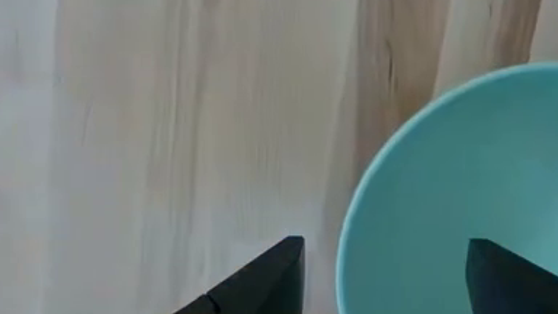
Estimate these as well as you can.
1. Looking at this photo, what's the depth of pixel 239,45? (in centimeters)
approximately 22.9 cm
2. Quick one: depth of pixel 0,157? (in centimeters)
approximately 24.4 cm
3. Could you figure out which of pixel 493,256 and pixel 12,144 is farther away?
pixel 12,144
